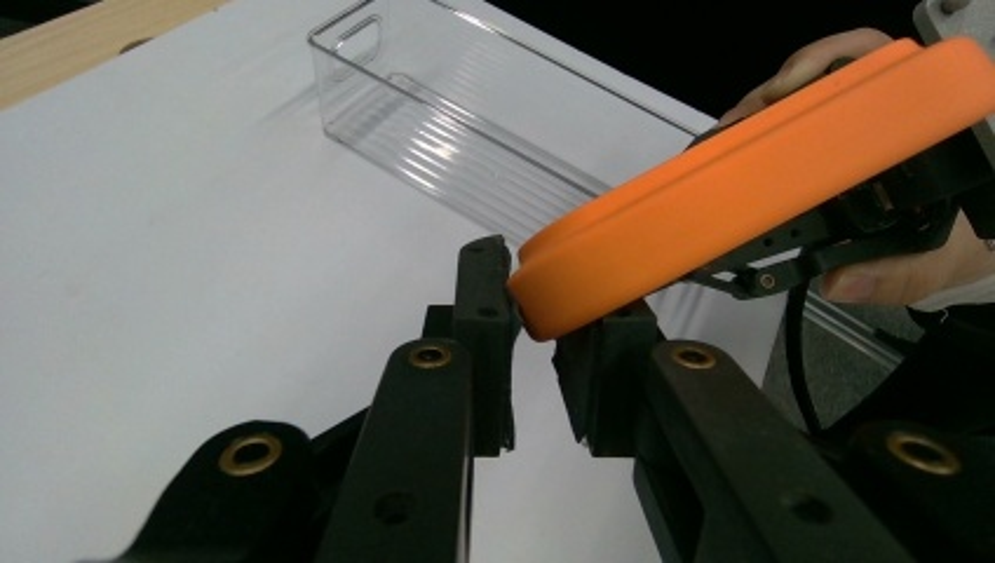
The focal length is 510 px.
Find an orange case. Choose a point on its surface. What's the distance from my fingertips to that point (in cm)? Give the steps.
Where the fingertips would meet: at (543, 290), depth ≈ 11.2 cm
Orange case: at (909, 95), depth ≈ 8.0 cm
Forward = object depth - fingertip depth = 8.0 - 11.2 = -3.2 cm
Right of the fingertips ≈ 5.5 cm
Down from the fingertips ≈ -3.1 cm
Straight-line distance = √(forward² + right² + down²) = √((-3.2)² + 5.5² + (-3.1)²) = 7.1 cm
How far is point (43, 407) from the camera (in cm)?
24.0
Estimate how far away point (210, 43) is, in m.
0.393
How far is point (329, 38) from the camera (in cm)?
32.3
